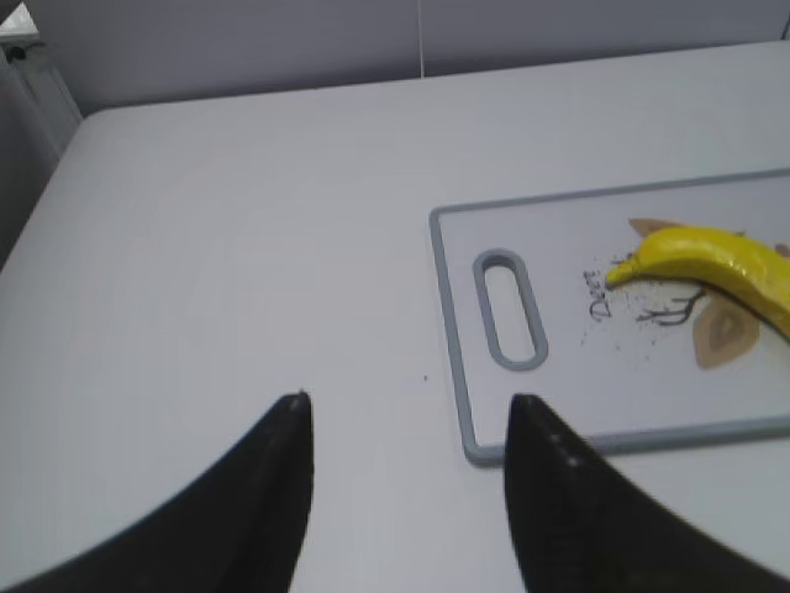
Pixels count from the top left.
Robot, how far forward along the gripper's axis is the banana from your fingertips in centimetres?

About 29.7 cm.

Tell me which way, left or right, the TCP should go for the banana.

Right.

